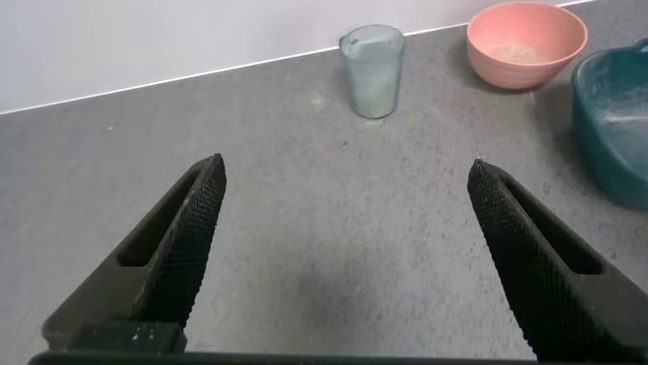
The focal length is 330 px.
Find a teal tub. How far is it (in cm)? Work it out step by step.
Position in the image: (618, 122)
Edges: (609, 49), (609, 197)
Span in pixels = 197 - 49 = 148 px
Real span ≈ 17.6 cm
Distance = focal length × real span / span in pixels = 330 × 17.6 / 148 = 39.2 cm
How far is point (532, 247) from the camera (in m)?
0.084
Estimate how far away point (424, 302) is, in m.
0.342
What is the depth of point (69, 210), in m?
0.502
